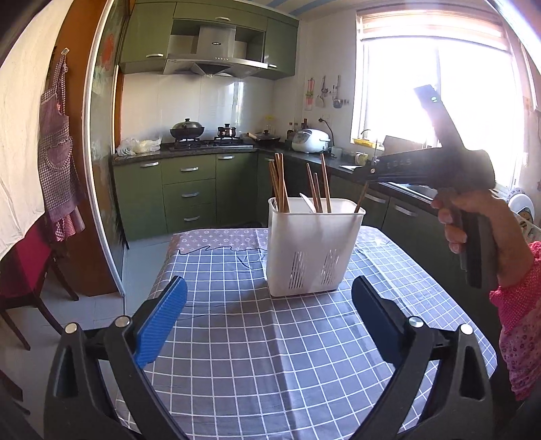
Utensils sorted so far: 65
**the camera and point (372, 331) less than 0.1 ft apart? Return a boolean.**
false

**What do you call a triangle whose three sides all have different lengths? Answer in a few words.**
A scalene triangle

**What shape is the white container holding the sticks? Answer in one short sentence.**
It is box-like and gets narrower toward the bottom.

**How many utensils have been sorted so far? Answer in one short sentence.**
So far, 65 utensils have been sorted.

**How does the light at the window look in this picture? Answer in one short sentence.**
The window is so bright that it looks almost completely white.

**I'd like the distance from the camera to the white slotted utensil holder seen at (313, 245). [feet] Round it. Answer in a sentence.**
From the lens, the white slotted utensil holder seen at (313, 245) is about 1 ft away.

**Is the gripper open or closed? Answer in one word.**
Open

